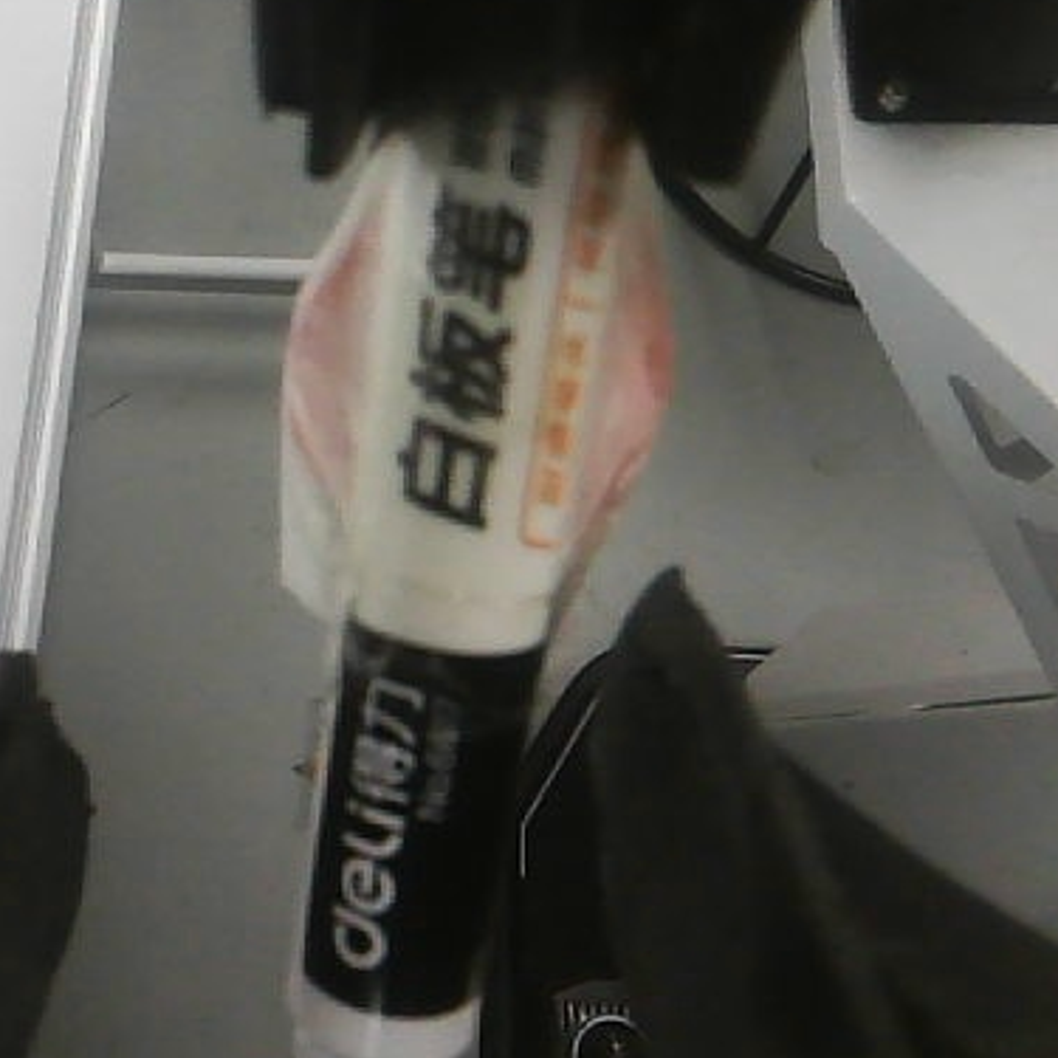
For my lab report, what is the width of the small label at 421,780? ~0.5 in
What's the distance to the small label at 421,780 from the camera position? ~4.0 in
